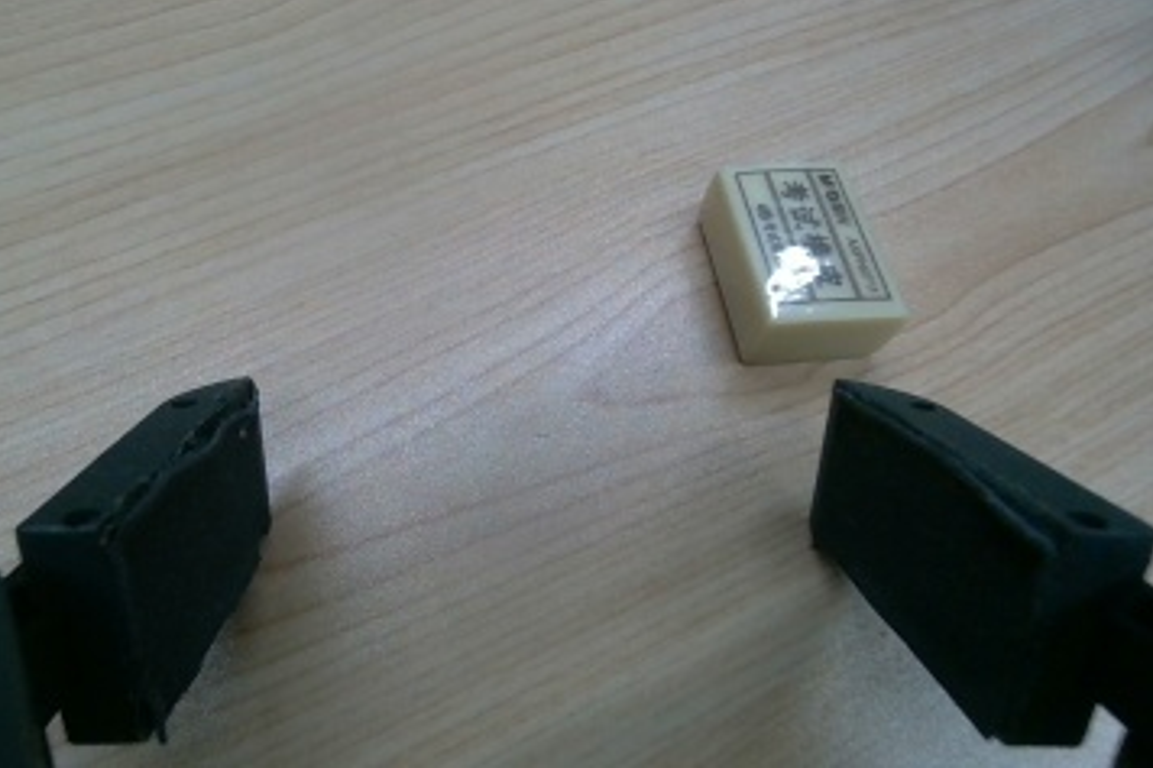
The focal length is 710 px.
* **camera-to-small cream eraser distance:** 10.9 cm
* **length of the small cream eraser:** 3.4 cm
